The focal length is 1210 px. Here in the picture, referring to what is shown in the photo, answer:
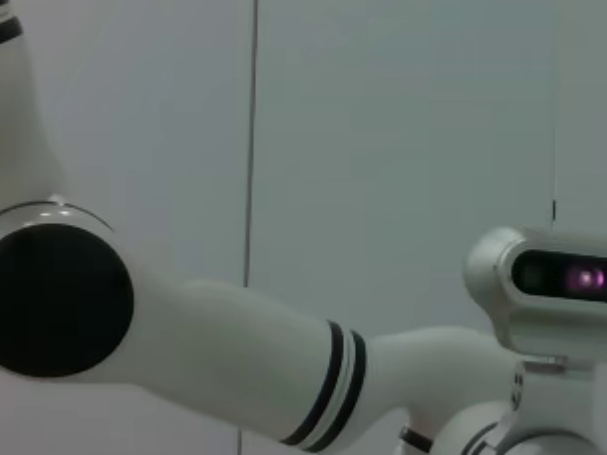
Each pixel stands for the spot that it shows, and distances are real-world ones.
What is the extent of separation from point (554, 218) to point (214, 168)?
41.5 cm

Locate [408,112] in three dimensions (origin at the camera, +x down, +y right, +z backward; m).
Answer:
(-0.134, 0.121, -1.396)

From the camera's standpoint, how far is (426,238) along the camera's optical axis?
1408 mm

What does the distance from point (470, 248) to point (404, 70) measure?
22.0 centimetres

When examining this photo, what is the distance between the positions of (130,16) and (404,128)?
366 millimetres

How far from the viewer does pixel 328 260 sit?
145.0 centimetres

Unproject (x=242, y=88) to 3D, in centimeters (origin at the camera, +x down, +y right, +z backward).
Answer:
(-16.6, -7.2, -145.8)

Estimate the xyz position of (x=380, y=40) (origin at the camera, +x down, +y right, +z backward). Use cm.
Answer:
(-21.7, 8.9, -139.9)

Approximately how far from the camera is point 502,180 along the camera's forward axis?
136.8cm

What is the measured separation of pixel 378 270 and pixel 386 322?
6.3 cm

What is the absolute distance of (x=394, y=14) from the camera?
1.39 meters

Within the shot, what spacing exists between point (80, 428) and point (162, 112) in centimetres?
42.7

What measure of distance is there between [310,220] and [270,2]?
0.26 metres

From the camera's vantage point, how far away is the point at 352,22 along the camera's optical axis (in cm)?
140.9

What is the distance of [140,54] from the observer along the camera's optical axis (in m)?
1.50

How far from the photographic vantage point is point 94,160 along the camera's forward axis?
152.9cm

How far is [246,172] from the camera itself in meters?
1.47

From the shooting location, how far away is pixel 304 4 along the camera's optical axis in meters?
1.43
